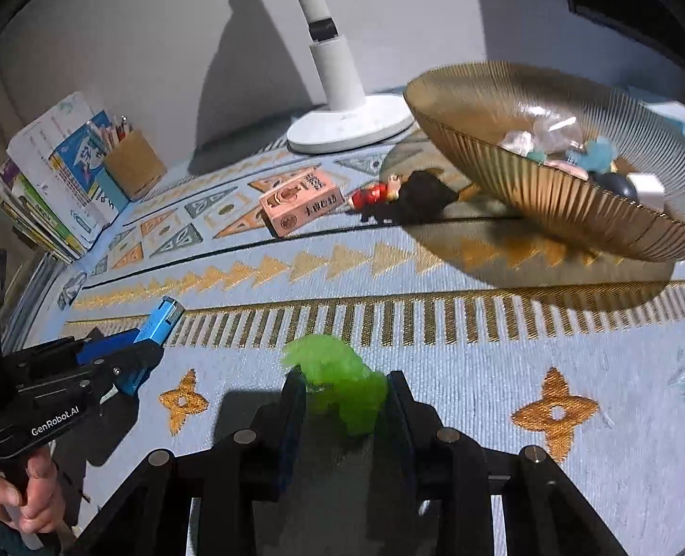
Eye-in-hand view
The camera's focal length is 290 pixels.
Seen from the camera, which is farther off, the surface at x=217, y=141 or the green toy at pixel x=344, y=382? Answer: The surface at x=217, y=141.
Estimate depth: the pink box at pixel x=301, y=202. (Unit: inches) Roughly is fine. Don't use digits. Answer: Eight inches.
From the camera's point of view, is the surface at x=193, y=260 or the ribbed bowl at pixel x=529, y=197 farther away? Answer: The surface at x=193, y=260.
If I'm looking through this camera, how far away is the surface at x=324, y=451? (Unit: inches) Roughly is fine. Don't use digits. Answer: Four inches.
Depth to the surface at x=472, y=148, please. (Unit: inches) Roughly is fine. Don't use digits. Answer: Four inches.
Out of the surface at x=325, y=134 and the surface at x=570, y=176, which is closer in? Answer: The surface at x=570, y=176.
Please give distance of the pink box at pixel x=301, y=202 from the green toy at pixel x=344, y=382. (Unit: inches) Roughly is fine. Don't use digits. Answer: Five inches.
Quick check: how far is the ribbed bowl at pixel x=529, y=197 from the surface at x=217, y=141? (Unit: inches) Roughly is fine. Don't use digits. Answer: Twenty inches.
